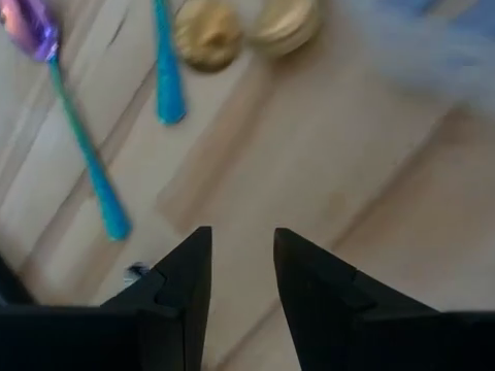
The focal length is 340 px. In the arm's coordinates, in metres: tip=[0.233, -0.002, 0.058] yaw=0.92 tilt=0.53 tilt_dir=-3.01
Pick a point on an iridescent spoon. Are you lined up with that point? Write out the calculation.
Iridescent spoon: pixel (24, 14)
Spot straight below the gripper: (288, 226)
Gap right in the image: about -0.166 m
Gap up in the image: about 0.134 m
Image right, in the arm's axes = (cos(yaw), sin(yaw)) = (cos(0.92), sin(0.92)) = (0.606, 0.796)
Image up, in the arm's axes = (-sin(yaw), cos(yaw)) = (-0.796, 0.606)
Move = gap right * image right + gap up * image up = -0.166 * (0.606, 0.796) + 0.134 * (-0.796, 0.606) = (-0.207, -0.051) m
New position = tip + move = (0.233, -0.002) + (-0.207, -0.051) = (0.026, -0.053) m
Distance to move = sqrt((-0.207)^2 + (-0.051)^2) = 0.213 m
Lined up (within 0.02 m)? 0.213 >= 0.02, so no
